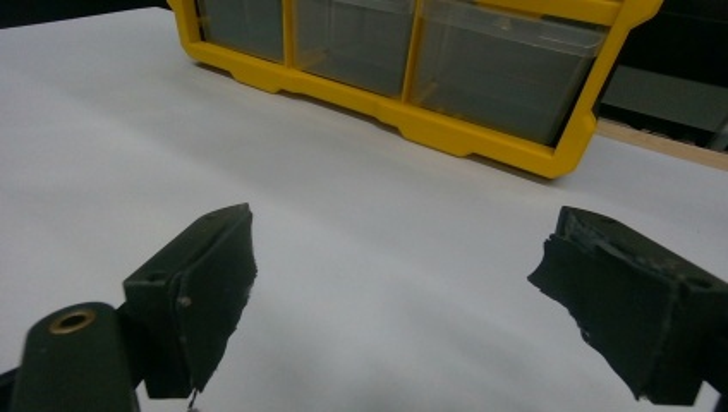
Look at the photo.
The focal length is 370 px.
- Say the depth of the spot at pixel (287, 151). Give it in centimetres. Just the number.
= 28.0
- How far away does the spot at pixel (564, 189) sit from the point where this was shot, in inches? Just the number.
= 10.7
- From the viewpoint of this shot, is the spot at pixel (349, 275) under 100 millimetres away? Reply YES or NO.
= NO.
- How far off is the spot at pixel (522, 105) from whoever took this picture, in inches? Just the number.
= 10.2
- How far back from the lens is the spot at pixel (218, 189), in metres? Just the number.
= 0.240
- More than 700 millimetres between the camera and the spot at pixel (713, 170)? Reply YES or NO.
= NO.
